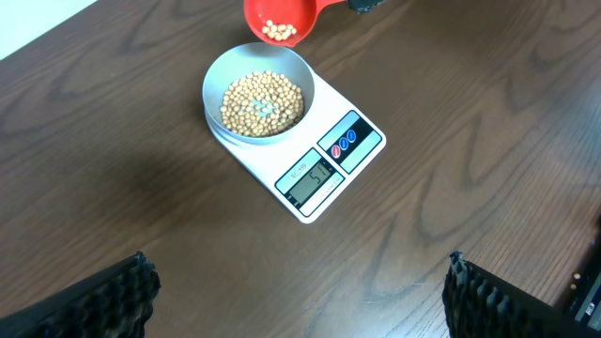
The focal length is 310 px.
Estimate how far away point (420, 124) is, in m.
0.411
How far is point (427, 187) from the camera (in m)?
0.383
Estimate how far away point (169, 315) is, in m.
0.323
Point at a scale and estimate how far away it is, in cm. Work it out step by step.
Position in the image: (307, 161)
Edges: (217, 58), (348, 183)
Span in the image = sqrt((348 - 217)^2 + (183 - 58)^2) = 181 px
True span ≈ 20.7 cm
Distance from the camera = focal length * true span / span in the image = 310 * 20.7 / 181 = 35.5 cm
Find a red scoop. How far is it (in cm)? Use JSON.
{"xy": [303, 18], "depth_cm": 27.3}
